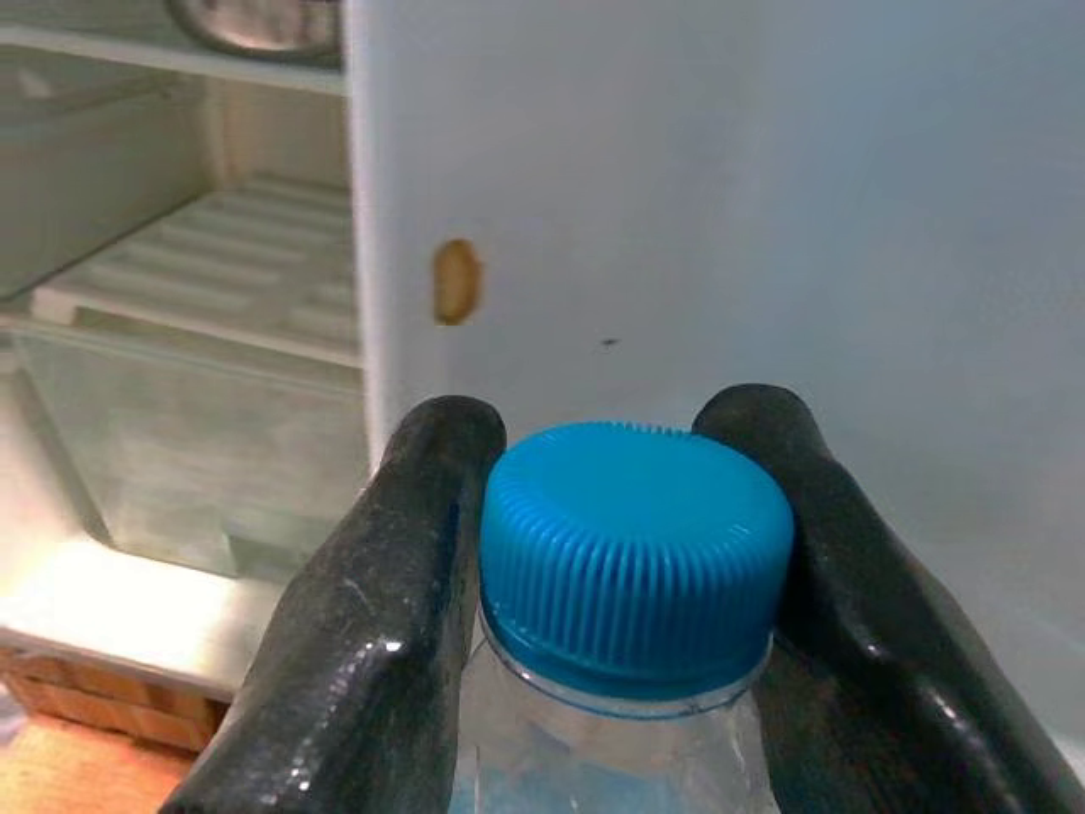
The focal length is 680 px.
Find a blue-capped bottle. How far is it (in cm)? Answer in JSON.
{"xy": [634, 555], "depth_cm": 5.8}
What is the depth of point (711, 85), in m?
0.113
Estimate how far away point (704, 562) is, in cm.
5.8
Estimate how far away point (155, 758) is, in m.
0.626
